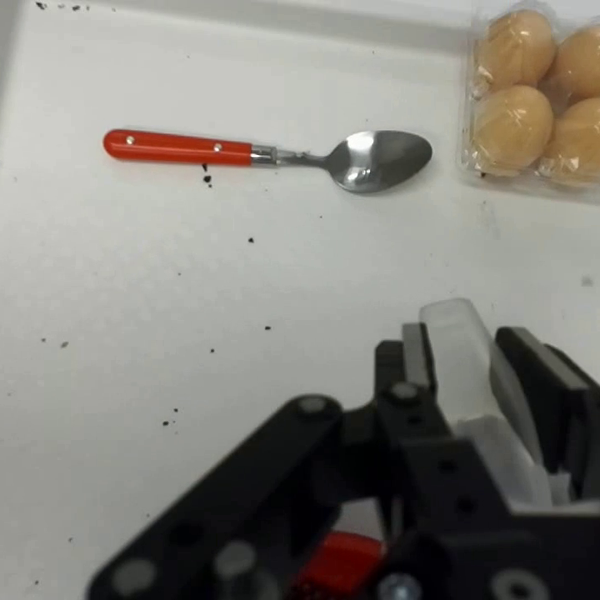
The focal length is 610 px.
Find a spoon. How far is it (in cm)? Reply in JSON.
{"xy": [378, 157], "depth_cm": 36.8}
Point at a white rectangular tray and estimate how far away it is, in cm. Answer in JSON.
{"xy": [152, 301], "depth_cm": 35.3}
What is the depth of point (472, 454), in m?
0.102
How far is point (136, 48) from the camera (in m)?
0.375
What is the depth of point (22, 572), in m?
0.319
